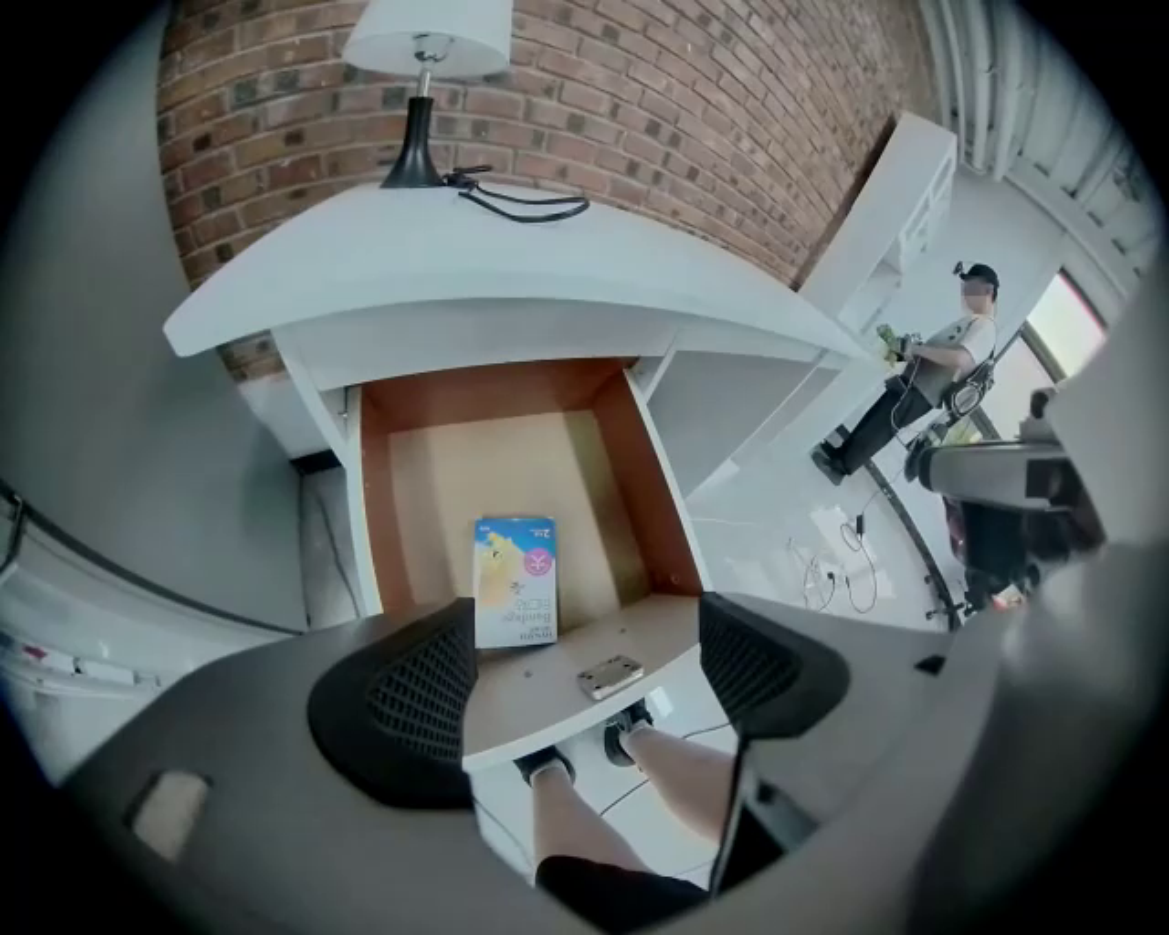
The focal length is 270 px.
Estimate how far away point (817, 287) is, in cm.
98.5
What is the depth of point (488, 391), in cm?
28.0
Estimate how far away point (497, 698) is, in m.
0.164
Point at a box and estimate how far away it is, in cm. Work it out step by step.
Pixel: (514, 579)
Edge pixels: (473, 582), (556, 582)
Span in pixels = 556 - 473 = 83 px
Real span ~ 8.6 cm
Depth = focal length * real span / span in pixels = 270 * 8.6 / 83 = 28.0 cm
